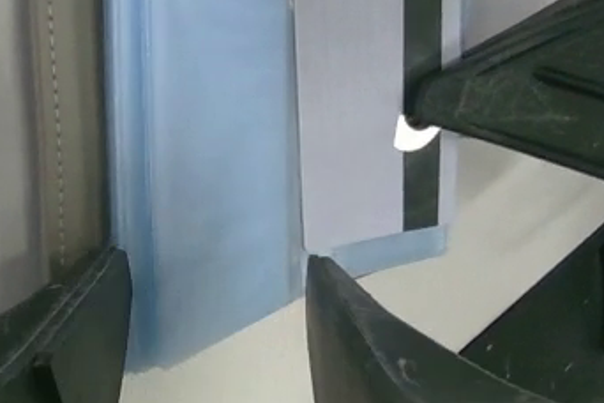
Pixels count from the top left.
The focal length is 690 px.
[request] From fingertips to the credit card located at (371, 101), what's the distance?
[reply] about 8.1 centimetres
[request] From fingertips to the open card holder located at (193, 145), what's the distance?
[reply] about 3.4 centimetres
